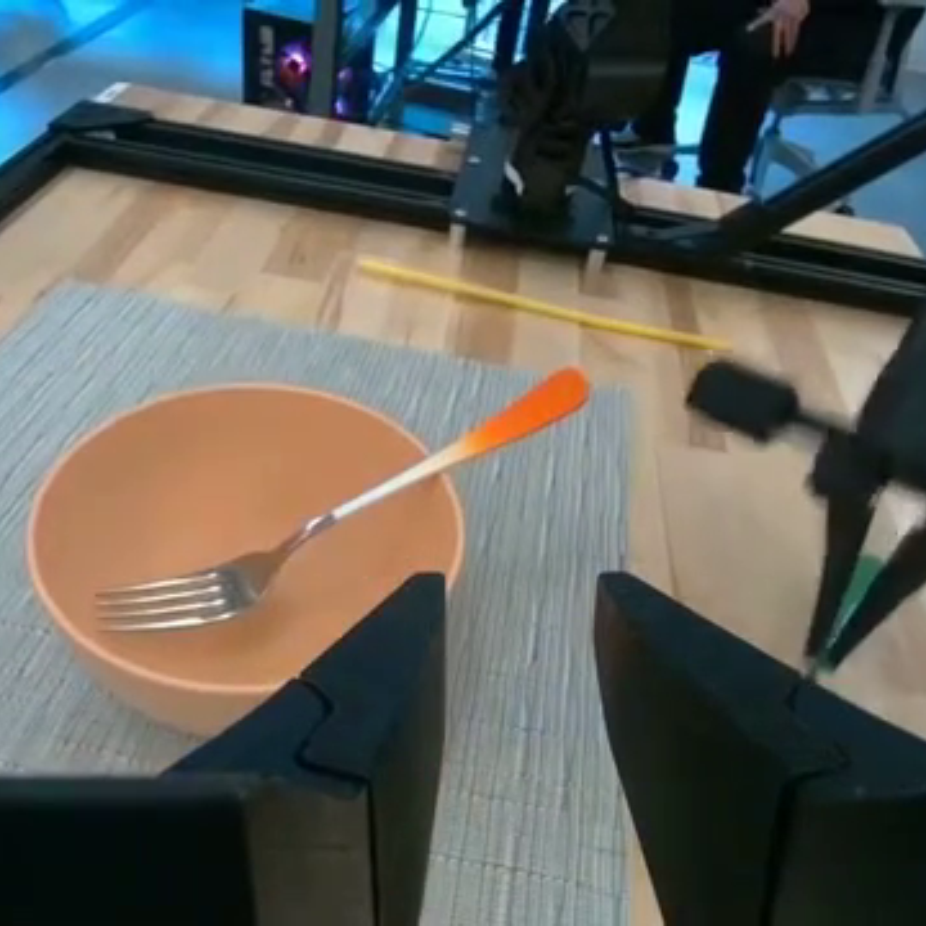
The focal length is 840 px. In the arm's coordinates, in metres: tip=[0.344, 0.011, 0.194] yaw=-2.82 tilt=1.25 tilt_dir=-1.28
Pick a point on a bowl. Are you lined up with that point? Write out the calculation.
Bowl: pixel (240, 556)
Going straight down, the gripper lands: below the picture
Offset right in the picture ≈ -0.081 m
Offset up in the picture ≈ 0.165 m
Picture right, in the arm's axes = (cos(yaw), sin(yaw)) = (cos(-2.82), sin(-2.82)) = (-0.949, -0.316)
Picture up, in the arm's axes = (-sin(yaw), cos(yaw)) = (0.316, -0.949)
Move = offset right × picture right + offset up × picture up = -0.081 × (-0.949, -0.316) + 0.165 × (0.316, -0.949) = (0.129, -0.131) m
Target = tip + move = (0.344, 0.011) + (0.129, -0.131) = (0.473, -0.120) m
Length of the move = √(0.129² + (-0.131)²) = 0.184 m
Lined up (within 0.02 m)? 0.184 ≥ 0.02, so no
